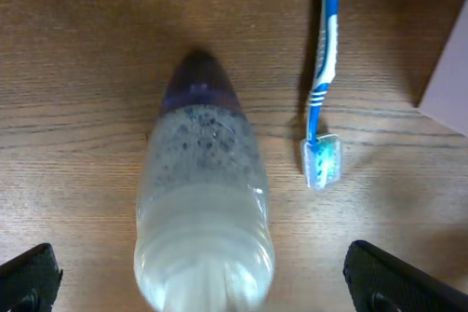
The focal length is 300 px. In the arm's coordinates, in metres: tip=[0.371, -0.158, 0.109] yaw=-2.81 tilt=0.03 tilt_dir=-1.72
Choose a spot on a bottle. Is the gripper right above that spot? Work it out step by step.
Bottle: pixel (200, 188)
Going straight down, the gripper lands at: (202, 129)
Gap right in the picture ≈ 0.000 m
Gap up in the picture ≈ 0.024 m (as if seen from straight overhead; perspective puts the point's pixel below the landing spot)
Picture right, in the arm's axes = (cos(yaw), sin(yaw)) = (cos(-2.81), sin(-2.81)) = (-0.946, -0.326)
Picture up, in the arm's axes = (-sin(yaw), cos(yaw)) = (0.326, -0.946)
Move = gap right × picture right + gap up × picture up = 0.000 × (-0.946, -0.326) + 0.024 × (0.326, -0.946) = (0.008, -0.023) m
New position = tip + move = (0.371, -0.158) + (0.008, -0.023) = (0.379, -0.181) m
Distance to move = √(0.008² + (-0.023)²) = 0.024 m
Lined up (within 0.02 m)? 0.024 ≥ 0.02, so no
